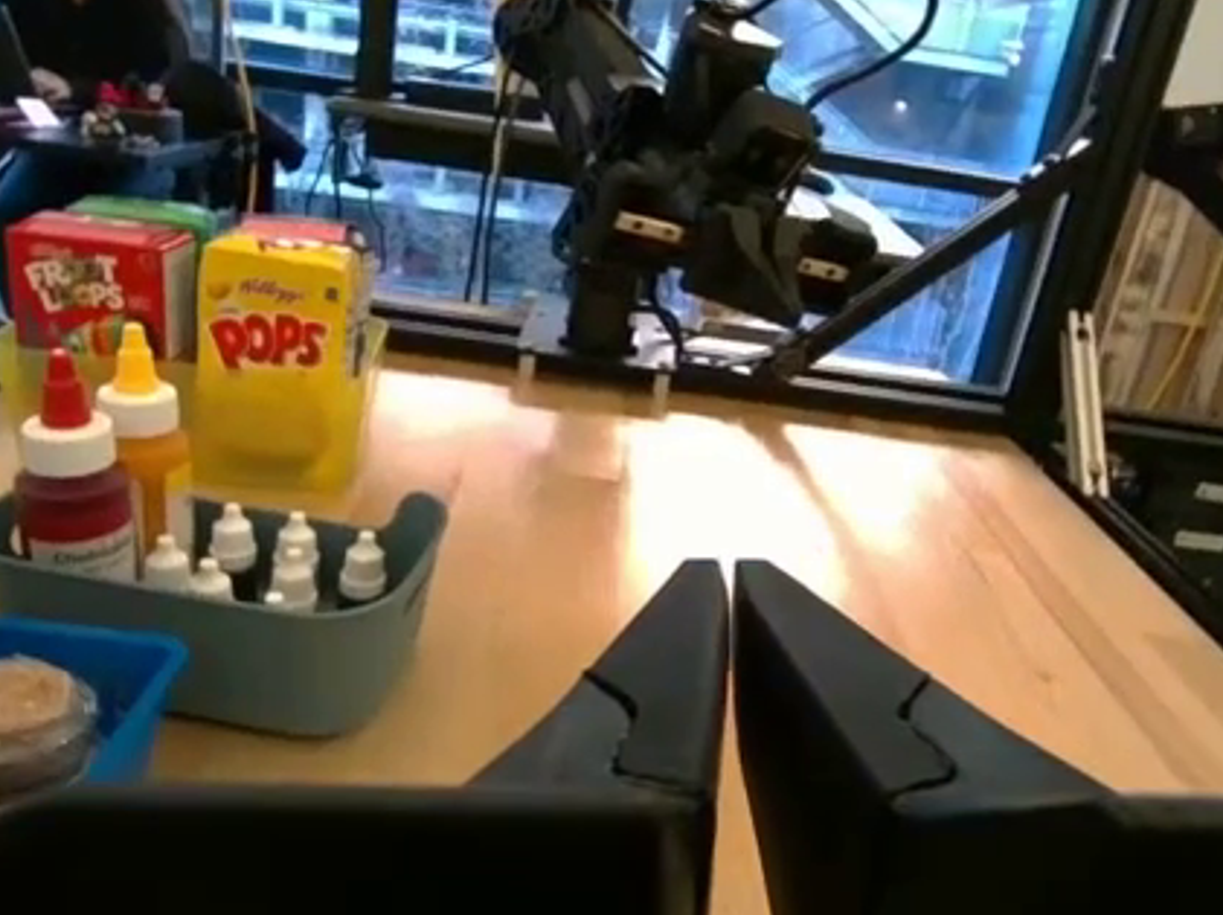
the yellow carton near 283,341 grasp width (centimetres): 8.7
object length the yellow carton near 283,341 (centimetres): 13.2
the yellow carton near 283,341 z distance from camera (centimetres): 48.7
